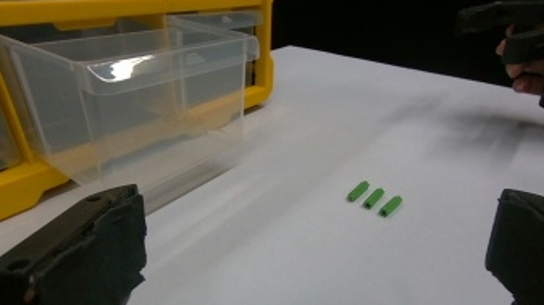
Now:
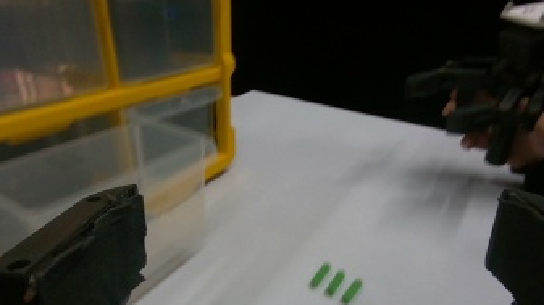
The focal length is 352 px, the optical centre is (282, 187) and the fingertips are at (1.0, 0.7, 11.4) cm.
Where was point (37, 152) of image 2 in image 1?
[84, 36]
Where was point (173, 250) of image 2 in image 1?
[210, 164]
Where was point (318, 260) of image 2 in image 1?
[355, 180]
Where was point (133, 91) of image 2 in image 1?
out of view
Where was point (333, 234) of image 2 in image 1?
[372, 160]
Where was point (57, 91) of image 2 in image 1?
out of view
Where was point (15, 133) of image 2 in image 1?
[62, 19]
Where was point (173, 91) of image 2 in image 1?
[214, 8]
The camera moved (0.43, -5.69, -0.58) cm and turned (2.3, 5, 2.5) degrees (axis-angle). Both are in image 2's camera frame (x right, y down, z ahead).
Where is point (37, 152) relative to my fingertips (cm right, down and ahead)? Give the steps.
Match in image 1: (84, 36)
Lens distortion: small
Corrected for the turn = (84, 36) rotated by (-2.3, -5, -2.5) degrees = (39, 54)
Disparity in y = 54 − 152 = -98 px
Pixels from centre = 54 − 187 = -133 px
Depth = (focal length × move down − pixels from centre × move ahead) / disparity = (352 × (-5.69) − (-133) × (-0.58)) / (-98) = (-2002.88 − 77.14) / (-98) = -2080.02 / (-98) = 21.2 cm
Right of the camera = (x − centre x) × depth / focal length = (37 − 282) × 21.2 / 352 = -14.8 cm
Down from the camera = (y − centre y) × depth / focal length = (152 − 187) × 21.2 / 352 = -2.1 cm
From the fingertips = (right, down, depth) − fingertips = (-14.8, -2.1, 21.2) − (1.0, 0.7, 11.4) = (-15.8, -2.8, 9.8) cm
Would closing now pinch that exact spot? no
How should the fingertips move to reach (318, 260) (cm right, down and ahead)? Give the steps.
Match in image 1: (355, 180)
Lens distortion: small
Corrected for the turn = (355, 180) rotated by (-2.3, -5, -2.5) degrees = (323, 192)
Disparity in y = 192 − 260 = -68 px
Pixels from centre = 192 − 187 = 5 px
Depth = (focal length × move down − pixels from centre × move ahead) / disparity = (352 × (-5.69) − 5 × (-0.58)) / (-68) = (-2002.88 − (-2.9)) / (-68) = -1999.98 / (-68) = 29.4 cm
Right of the camera = (x − centre x) × depth / focal length = (318 − 282) × 29.4 / 352 = 3.0 cm
Down from the camera = (y − centre y) × depth / focal length = (260 − 187) × 29.4 / 352 = 6.1 cm
From the fingertips = (right, down, depth) − fingertips = (3.0, 6.1, 29.4) − (1.0, 0.7, 11.4) = (2.0, 5.4, 18.0) cm
Would closing now pinch that exact spot? no
